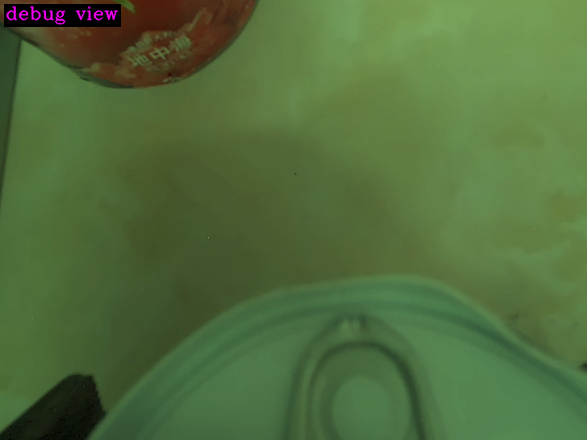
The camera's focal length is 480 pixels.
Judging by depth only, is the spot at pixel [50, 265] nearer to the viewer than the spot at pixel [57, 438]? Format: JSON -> {"result": false}
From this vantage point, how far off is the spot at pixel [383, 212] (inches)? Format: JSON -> {"result_in": 4.7}
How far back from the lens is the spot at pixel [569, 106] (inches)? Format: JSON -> {"result_in": 4.5}
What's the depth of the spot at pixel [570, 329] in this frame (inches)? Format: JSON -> {"result_in": 4.3}
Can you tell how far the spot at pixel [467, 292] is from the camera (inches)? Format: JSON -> {"result_in": 4.5}
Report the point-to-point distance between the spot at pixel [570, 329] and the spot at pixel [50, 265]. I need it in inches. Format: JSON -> {"result_in": 5.0}
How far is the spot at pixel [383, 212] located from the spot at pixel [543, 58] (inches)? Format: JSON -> {"result_in": 2.2}
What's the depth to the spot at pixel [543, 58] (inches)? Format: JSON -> {"result_in": 4.6}
